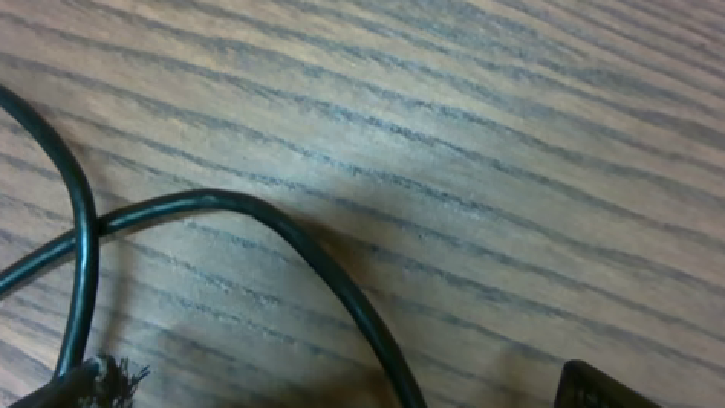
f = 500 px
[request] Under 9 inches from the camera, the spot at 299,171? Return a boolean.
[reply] True
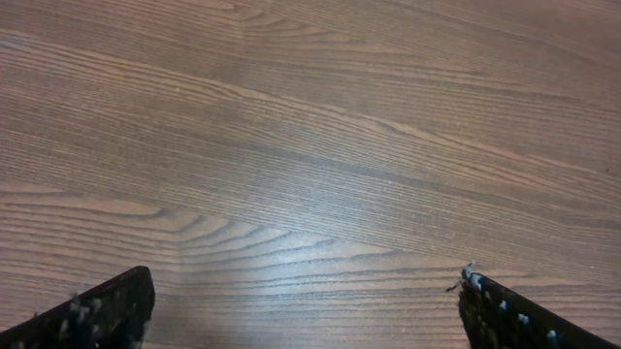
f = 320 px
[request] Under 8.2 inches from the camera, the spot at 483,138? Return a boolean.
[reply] False
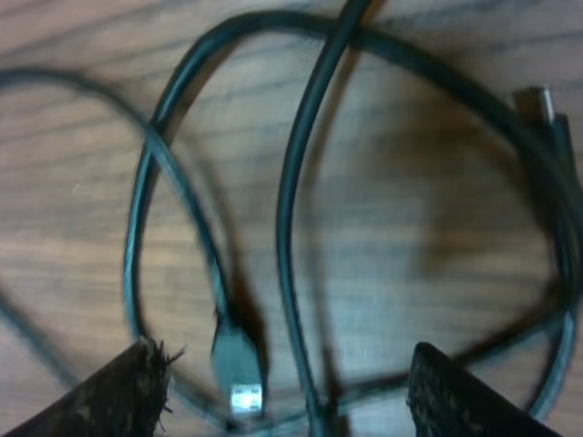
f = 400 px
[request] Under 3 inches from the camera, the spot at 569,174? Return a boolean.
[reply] False
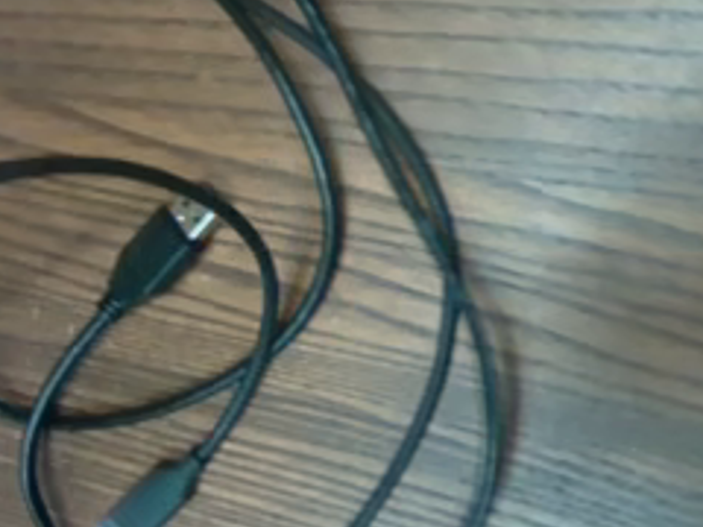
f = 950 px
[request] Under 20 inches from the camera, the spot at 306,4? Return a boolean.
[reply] True
